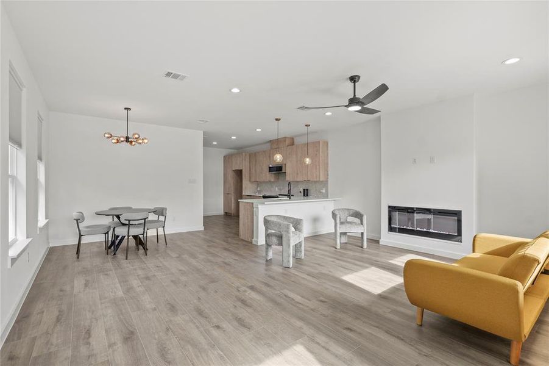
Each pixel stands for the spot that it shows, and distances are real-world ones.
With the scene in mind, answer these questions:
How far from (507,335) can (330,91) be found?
11.9 feet

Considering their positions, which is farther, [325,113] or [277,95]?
[325,113]

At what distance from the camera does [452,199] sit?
4.76 m

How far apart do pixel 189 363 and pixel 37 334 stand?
5.13 feet

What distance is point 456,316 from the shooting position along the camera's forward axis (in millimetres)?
2172

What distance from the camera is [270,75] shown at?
3.70m

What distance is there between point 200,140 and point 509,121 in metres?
6.97

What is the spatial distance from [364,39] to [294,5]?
941 mm

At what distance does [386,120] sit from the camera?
18.9 ft

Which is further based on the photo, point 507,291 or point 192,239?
point 192,239

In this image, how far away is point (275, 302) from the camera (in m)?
3.01

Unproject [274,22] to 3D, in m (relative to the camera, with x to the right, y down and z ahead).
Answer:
(0.00, -1.55, 2.50)

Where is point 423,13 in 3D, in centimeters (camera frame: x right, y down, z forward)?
(137, -155, 238)

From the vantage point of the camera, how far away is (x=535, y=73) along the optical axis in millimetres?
3689

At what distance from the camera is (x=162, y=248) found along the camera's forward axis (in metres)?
5.49

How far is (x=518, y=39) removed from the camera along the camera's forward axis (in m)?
2.80

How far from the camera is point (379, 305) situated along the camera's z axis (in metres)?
2.93

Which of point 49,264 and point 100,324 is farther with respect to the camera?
point 49,264

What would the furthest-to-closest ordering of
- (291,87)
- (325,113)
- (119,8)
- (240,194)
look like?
1. (240,194)
2. (325,113)
3. (291,87)
4. (119,8)

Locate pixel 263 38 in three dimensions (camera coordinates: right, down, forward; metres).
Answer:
(-0.12, -1.54, 2.76)

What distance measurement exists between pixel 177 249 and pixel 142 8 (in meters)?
4.34

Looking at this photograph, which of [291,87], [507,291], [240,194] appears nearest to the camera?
[507,291]

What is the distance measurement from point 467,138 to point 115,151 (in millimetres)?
7542
